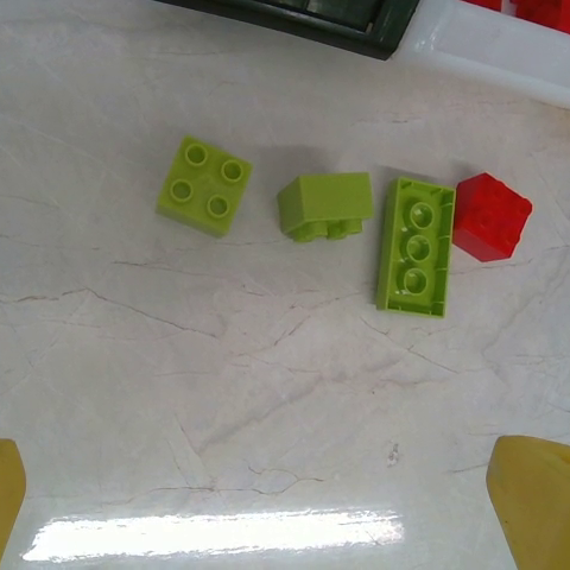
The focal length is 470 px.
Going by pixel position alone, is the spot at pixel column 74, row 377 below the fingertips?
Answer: no
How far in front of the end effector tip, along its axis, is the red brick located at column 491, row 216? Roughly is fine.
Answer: 15 centimeters
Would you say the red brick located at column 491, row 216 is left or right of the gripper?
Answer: right
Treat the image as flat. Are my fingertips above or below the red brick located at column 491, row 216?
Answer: below
